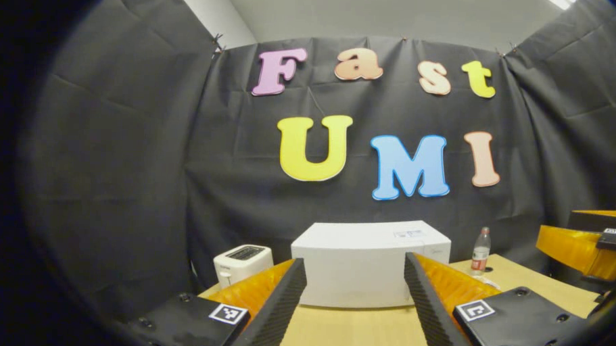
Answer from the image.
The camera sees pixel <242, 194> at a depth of 97.6 cm.
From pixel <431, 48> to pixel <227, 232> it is 166.9 cm.
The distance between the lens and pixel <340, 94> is 101.0 cm.
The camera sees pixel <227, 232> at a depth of 98.5 cm.
